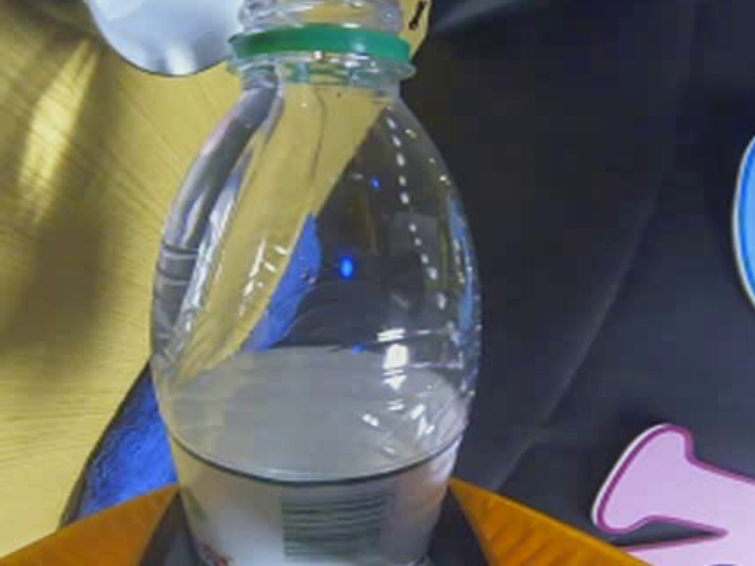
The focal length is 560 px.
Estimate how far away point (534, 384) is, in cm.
43.0
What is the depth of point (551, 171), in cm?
45.4
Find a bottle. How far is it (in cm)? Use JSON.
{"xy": [314, 273], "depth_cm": 9.0}
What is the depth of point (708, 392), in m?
0.385
